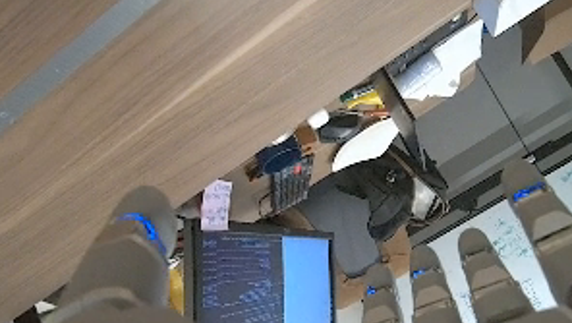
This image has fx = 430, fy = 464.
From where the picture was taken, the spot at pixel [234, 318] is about 30 inches away.
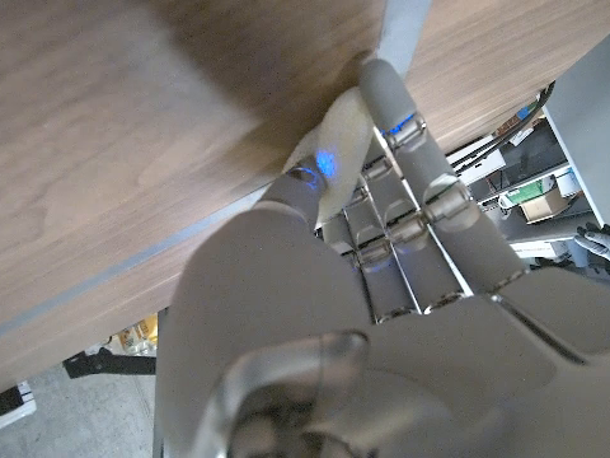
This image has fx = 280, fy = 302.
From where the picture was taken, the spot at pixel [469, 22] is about 5 inches away.
